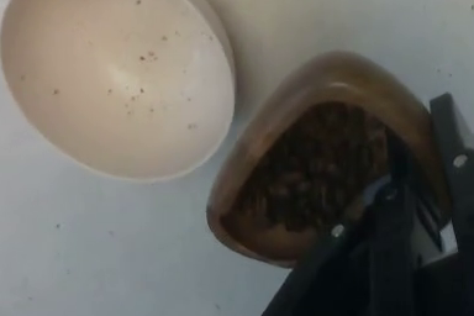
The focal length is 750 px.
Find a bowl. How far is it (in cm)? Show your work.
Location: (117, 64)
Edges: (3, 68), (233, 68)
Size in pixels = 233 - 3 = 230 px
Actual size ≈ 11.9 cm
Distance = focal length * actual size / size in pixels = 750 * 11.9 / 230 = 38.8 cm
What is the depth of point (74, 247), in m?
0.520
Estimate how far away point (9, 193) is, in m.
0.498
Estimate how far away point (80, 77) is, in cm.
41.8
